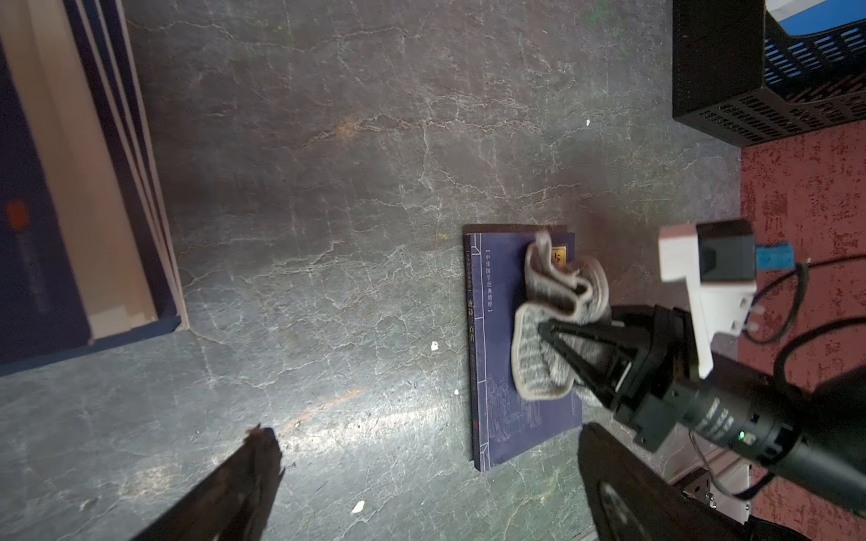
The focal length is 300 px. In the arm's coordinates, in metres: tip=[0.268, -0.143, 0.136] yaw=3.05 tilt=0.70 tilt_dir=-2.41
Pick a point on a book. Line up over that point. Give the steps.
Book: at (512, 423)
Where the gripper would land: (336, 351)
Offset right in the image ≈ 0.151 m
Offset up in the image ≈ -0.076 m
Image right, in the arm's axes = (cos(yaw), sin(yaw)) = (cos(3.05), sin(3.05)) = (-0.996, 0.091)
Image up, in the arm's axes = (-sin(yaw), cos(yaw)) = (-0.091, -0.996)
Move = offset right × image right + offset up × image up = 0.151 × (-0.996, 0.091) + (-0.076) × (-0.091, -0.996) = (-0.143, 0.089) m
New position = tip + move = (0.268, -0.143) + (-0.143, 0.089) = (0.125, -0.054) m
Distance to move = √((-0.143)² + 0.089²) = 0.168 m
Lined up before the move (within 0.02 m)? 0.168 ≥ 0.02, so no
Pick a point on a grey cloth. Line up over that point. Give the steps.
Grey cloth: at (566, 294)
Where the gripper would land: (336, 351)
Offset right in the image ≈ 0.166 m
Offset up in the image ≈ 0.034 m
Image right, in the arm's axes = (cos(yaw), sin(yaw)) = (cos(3.05), sin(3.05)) = (-0.996, 0.091)
Image up, in the arm's axes = (-sin(yaw), cos(yaw)) = (-0.091, -0.996)
Move = offset right × image right + offset up × image up = 0.166 × (-0.996, 0.091) + 0.034 × (-0.091, -0.996) = (-0.168, -0.019) m
New position = tip + move = (0.268, -0.143) + (-0.168, -0.019) = (0.100, -0.162) m
Distance to move = √((-0.168)² + (-0.019)²) = 0.169 m
Lined up before the move (within 0.02 m)? 0.169 ≥ 0.02, so no
